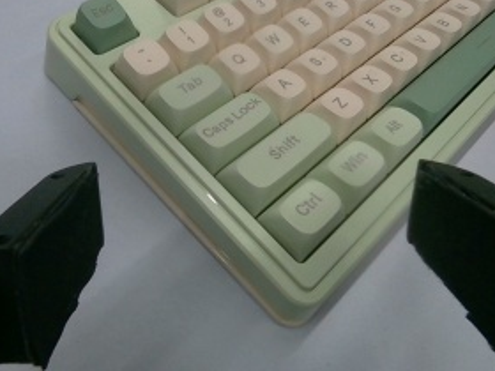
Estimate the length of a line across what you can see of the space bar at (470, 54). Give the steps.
Real span ≈ 1.6 cm
Opposite edges: (459, 43), (486, 71)
Span in the image = √((486 - 459)² + (71 - 43)²) = 39 px
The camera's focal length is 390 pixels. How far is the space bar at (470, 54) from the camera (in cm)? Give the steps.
Distance = focal length × real span / span in the image = 390 × 1.6 / 39 = 16.0 cm
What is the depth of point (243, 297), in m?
0.12
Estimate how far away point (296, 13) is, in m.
0.16
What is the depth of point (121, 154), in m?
0.15
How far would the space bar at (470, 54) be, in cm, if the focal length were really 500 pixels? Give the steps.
Distance = focal length × real span / span in the image = 500 × 1.6 / 39 = 20.5 cm
